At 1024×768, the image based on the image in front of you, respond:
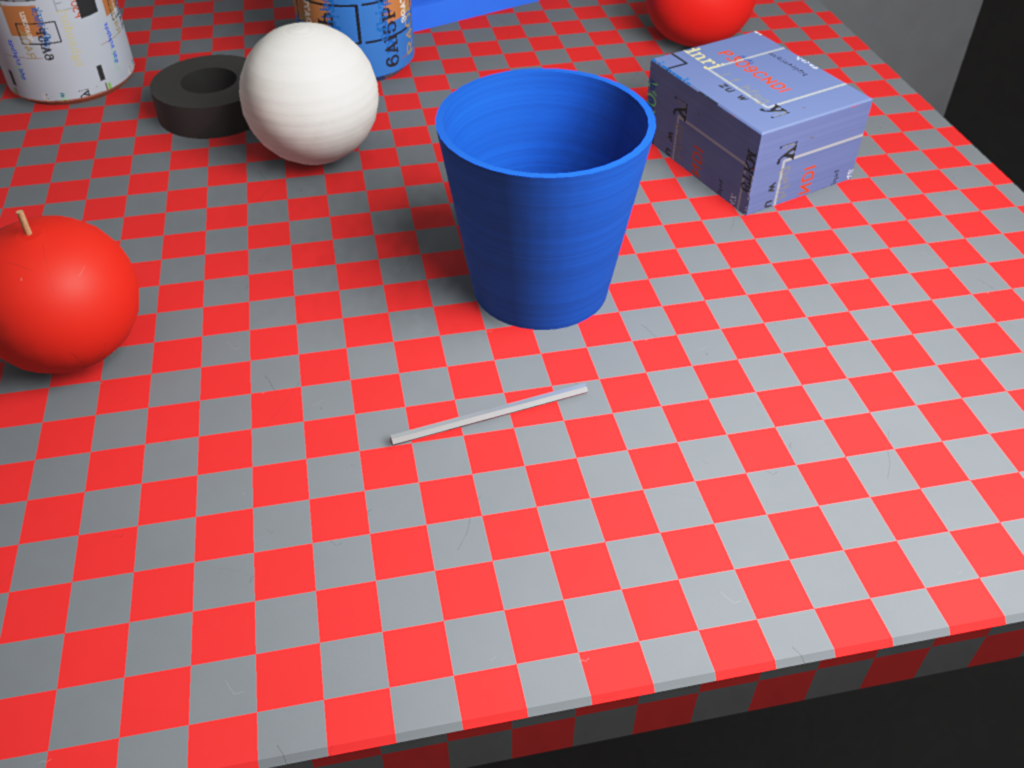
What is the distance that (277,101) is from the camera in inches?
18.84

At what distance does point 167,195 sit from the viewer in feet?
1.66

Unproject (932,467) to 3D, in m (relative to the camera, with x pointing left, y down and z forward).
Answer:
(-0.161, 0.032, 0.372)

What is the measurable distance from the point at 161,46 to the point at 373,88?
8.47 inches

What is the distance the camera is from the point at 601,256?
405 millimetres

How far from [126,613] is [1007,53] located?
241.2 centimetres

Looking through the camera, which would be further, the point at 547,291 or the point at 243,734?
the point at 547,291

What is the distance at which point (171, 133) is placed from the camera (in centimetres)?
55.3

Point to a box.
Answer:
[755, 120]

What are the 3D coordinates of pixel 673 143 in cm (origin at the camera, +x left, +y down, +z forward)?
(-8.8, -13.1, 52.6)

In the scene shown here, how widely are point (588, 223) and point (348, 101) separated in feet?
0.56

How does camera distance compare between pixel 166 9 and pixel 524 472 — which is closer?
pixel 524 472

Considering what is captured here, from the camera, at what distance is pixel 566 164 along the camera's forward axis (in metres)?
0.44

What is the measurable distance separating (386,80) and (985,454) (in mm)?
406

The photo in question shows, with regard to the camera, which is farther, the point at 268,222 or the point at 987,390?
the point at 268,222

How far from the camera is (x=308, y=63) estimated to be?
1.562ft

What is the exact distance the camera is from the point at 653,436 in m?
0.38

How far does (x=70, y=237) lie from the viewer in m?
0.38
